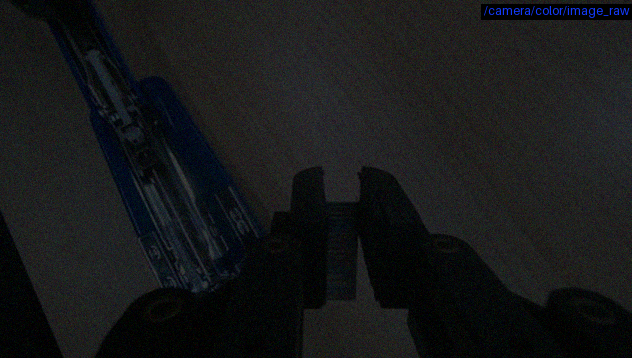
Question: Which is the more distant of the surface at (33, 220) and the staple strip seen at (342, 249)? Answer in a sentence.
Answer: As for the surface at (33, 220) and the staple strip seen at (342, 249), the farther away is the surface at (33, 220).

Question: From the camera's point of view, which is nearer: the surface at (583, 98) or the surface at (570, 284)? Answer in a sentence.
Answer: Of the surface at (583, 98) and the surface at (570, 284), nearest the camera position is the surface at (570, 284).

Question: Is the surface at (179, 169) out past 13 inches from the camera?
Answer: Nope.

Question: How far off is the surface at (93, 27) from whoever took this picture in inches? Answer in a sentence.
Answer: The camera sees the surface at (93, 27) at a depth of 6.7 inches.

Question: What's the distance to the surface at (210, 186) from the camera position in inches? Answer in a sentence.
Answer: From the lens, the surface at (210, 186) is about 6.7 inches away.

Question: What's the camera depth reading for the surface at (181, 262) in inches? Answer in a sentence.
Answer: The photo places the surface at (181, 262) at a depth of 6.1 inches.

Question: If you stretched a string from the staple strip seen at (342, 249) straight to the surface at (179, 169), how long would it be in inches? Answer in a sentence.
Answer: distance from the staple strip seen at (342, 249) to the surface at (179, 169) is roughly 4.1 inches

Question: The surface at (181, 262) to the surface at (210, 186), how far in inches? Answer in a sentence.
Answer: The 3D distance between the surface at (181, 262) and the surface at (210, 186) comes to 1.6 inches.

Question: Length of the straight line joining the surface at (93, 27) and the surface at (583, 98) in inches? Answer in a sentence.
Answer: The estimated distance from the surface at (583, 98) to the surface at (93, 27) is 11.4 inches.

